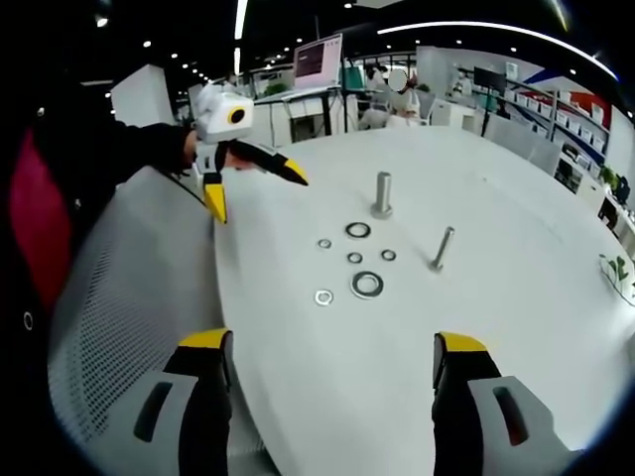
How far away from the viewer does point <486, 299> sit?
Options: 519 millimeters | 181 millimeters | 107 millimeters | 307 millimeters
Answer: 181 millimeters
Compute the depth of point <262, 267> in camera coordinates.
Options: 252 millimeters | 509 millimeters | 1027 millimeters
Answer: 252 millimeters
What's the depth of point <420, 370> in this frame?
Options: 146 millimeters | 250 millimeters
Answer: 146 millimeters
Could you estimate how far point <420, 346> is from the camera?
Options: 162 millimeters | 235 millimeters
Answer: 162 millimeters
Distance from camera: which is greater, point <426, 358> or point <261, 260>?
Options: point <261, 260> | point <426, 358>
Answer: point <261, 260>
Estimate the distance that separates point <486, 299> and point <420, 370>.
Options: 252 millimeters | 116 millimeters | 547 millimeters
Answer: 116 millimeters
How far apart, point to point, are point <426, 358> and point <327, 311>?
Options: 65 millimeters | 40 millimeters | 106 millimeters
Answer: 106 millimeters
